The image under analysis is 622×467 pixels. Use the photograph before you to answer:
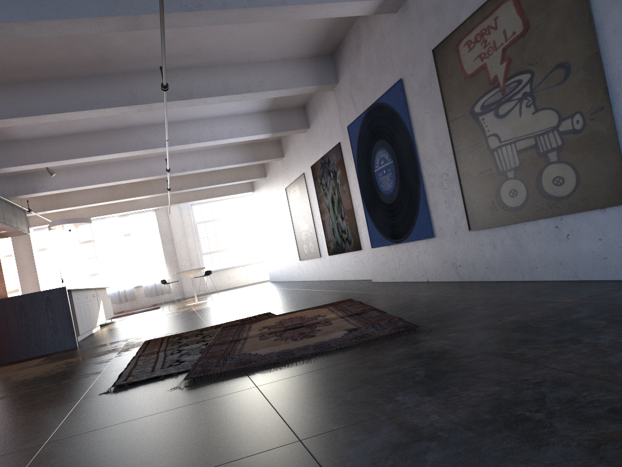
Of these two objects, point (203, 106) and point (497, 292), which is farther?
point (203, 106)

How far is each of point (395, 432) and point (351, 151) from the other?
302 inches

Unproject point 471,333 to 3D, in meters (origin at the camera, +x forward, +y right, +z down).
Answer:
(3.33, 0.85, 0.55)

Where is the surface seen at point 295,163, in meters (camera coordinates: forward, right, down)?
(13.81, -0.99, -2.09)

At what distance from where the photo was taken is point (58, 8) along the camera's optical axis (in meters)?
5.35

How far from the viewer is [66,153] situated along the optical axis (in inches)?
417

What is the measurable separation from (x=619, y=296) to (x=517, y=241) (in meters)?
1.83

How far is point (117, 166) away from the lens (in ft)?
44.6

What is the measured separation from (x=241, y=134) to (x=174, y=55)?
3.72 m

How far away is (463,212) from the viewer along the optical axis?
20.3ft

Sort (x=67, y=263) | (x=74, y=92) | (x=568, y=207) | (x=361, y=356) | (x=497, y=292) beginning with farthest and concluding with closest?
(x=67, y=263) → (x=74, y=92) → (x=497, y=292) → (x=568, y=207) → (x=361, y=356)

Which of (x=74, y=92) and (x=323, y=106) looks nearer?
(x=74, y=92)

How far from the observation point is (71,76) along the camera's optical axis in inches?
313

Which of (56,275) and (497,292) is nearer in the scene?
(497,292)

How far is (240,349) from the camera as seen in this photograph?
446 centimetres

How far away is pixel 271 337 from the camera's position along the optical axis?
4.74 metres

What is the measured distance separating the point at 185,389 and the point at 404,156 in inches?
192

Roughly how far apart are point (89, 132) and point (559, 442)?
11098mm

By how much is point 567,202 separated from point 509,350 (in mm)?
2343

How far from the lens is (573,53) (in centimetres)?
421

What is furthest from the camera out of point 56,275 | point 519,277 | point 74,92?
point 56,275

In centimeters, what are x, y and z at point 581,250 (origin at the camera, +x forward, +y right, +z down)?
(455, 210, 4)

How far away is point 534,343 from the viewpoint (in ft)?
9.04
